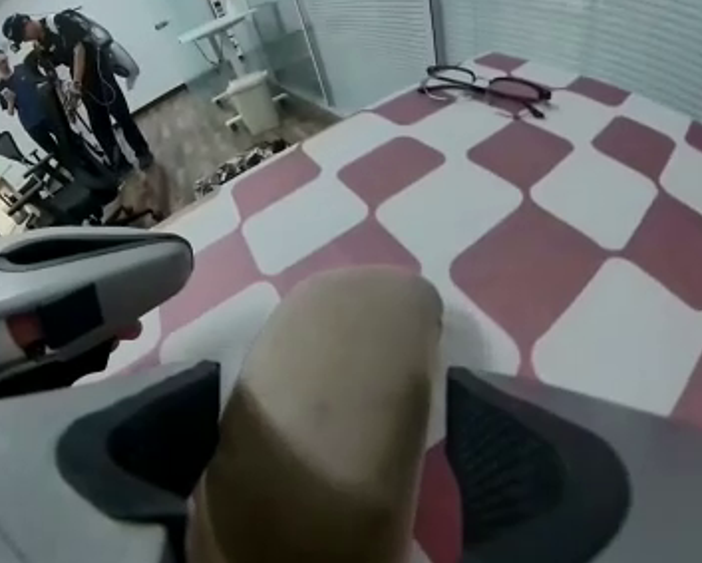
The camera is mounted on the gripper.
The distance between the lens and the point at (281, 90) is 2388 millimeters.
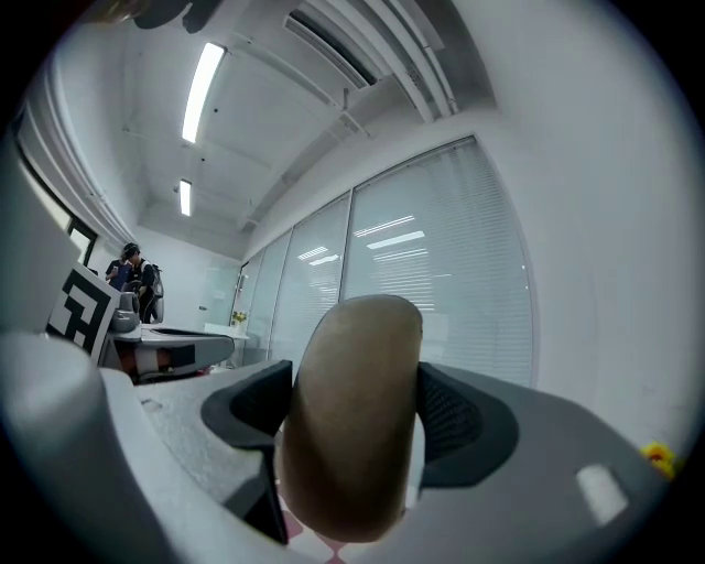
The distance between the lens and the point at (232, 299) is 3764 millimeters.
